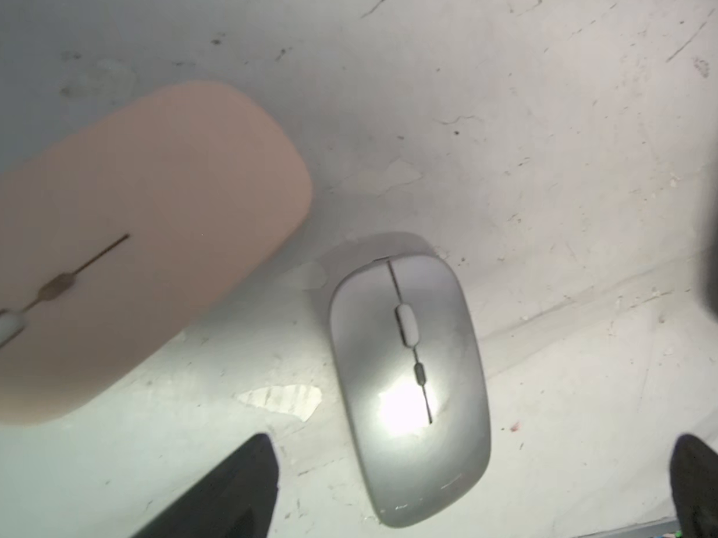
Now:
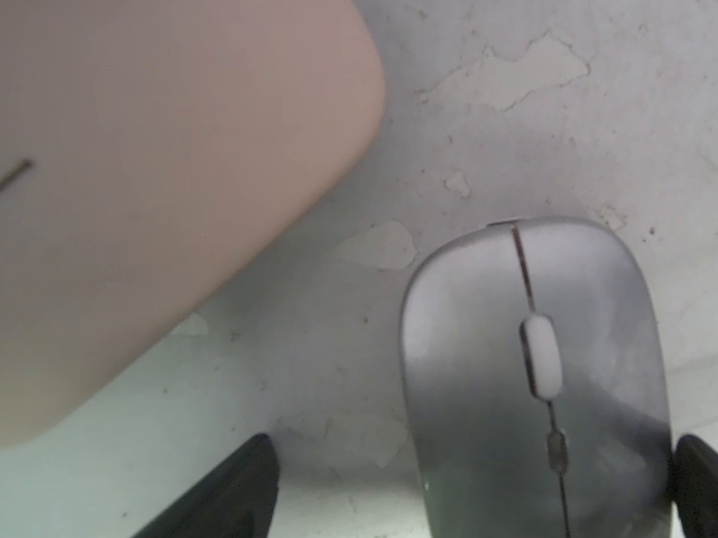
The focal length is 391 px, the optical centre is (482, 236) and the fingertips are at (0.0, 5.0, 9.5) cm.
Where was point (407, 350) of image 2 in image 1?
[333, 331]
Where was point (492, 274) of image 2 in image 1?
[378, 285]
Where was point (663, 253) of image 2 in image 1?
[470, 271]
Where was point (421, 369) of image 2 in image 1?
[335, 342]
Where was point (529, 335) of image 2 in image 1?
[400, 314]
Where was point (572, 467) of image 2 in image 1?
[429, 381]
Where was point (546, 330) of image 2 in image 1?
[408, 310]
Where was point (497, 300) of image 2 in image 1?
[381, 298]
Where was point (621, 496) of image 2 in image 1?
[458, 396]
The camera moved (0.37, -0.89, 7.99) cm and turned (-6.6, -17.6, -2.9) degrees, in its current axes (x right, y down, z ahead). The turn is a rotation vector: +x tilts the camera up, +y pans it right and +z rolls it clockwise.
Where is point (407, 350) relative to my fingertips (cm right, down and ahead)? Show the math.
Same point in image 1: (333, 331)
Lens distortion: small
Without the rotation = (333, 331) rotated by (6.6, 17.6, 2.9) degrees = (458, 275)
Parallax in y = 275 − 350 = -75 px
Pixels from centre = 275 − 236 = 39 px
Depth = (focal length × move down − pixels from centre × move ahead) / parallax = (391 × (-0.89) − 39 × 7.99) / (-75) = (-347.99 − 311.61) / (-75) = -659.6 / (-75) = 8.8 cm
Right of the camera ≈ -1.7 cm
Down from the camera ≈ 2.4 cm
From the fingertips = (right, down, depth) − fingertips = (-1.7, 2.4, 8.8) − (0.0, 5.0, 9.5) = (-1.7, -2.6, -0.7) cm
Between the fingers? no
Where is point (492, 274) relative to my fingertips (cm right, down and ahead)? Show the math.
Same point in image 1: (378, 285)
Lens distortion: small, but non-square pixels can throw off triangulation
Depth ≈ 8.3 cm
Right of the camera = (x − centre x) × depth / focal length = (492 − 482) × 8.3 / 391 = 0.2 cm
Down from the camera = (y − centre y) × depth / focal length = (274 − 236) × 8.3 / 391 = 0.8 cm
From the fingertips = (right, down, depth) − fingertips = (0.2, 0.8, 8.3) − (0.0, 5.0, 9.5) = (0.2, -4.2, -1.2) cm
Between the fingers? no
